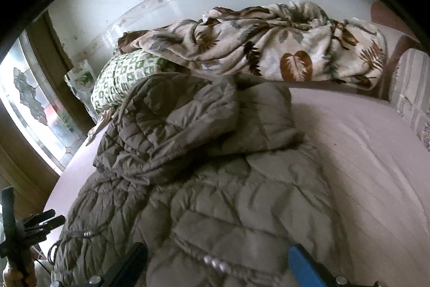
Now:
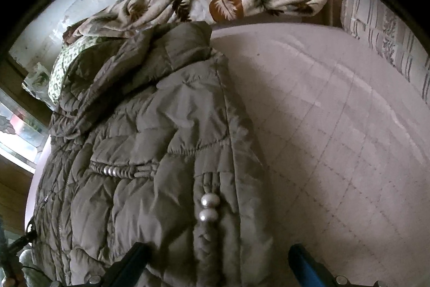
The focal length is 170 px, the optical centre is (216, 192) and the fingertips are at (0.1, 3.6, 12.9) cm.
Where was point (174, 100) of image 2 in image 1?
[288, 205]
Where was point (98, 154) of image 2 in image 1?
[191, 234]
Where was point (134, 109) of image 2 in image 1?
[231, 189]
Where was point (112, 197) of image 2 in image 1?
out of view
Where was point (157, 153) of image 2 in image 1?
[281, 267]
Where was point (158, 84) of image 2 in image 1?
[251, 161]
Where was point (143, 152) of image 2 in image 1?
[265, 262]
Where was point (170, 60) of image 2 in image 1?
[268, 137]
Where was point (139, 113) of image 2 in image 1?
[241, 200]
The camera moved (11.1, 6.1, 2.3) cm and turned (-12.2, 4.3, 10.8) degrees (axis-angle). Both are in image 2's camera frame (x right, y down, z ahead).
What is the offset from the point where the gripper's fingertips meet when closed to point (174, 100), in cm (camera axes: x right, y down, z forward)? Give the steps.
Same point in image 1: (288, 205)
Lens distortion: too large to triangulate
Depth by eye ≈ 15.9 cm
Right of the camera ≈ -4.6 cm
Down from the camera ≈ -9.9 cm
From the fingertips = (right, down, depth) − fingertips = (-4.6, -9.9, 15.9) − (0.1, 3.6, 12.9) = (-4.7, -13.5, 3.0) cm
If I closed now, would that point be between the fingertips? no
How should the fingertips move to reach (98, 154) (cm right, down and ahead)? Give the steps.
Same point in image 1: (191, 234)
Lens distortion: too large to triangulate
Depth by eye ≈ 17.6 cm
Right of the camera ≈ -15.2 cm
Down from the camera ≈ -4.9 cm
From the fingertips = (right, down, depth) − fingertips = (-15.2, -4.9, 17.6) − (0.1, 3.6, 12.9) = (-15.3, -8.5, 4.7) cm
If I closed now, would that point be between the fingertips? no
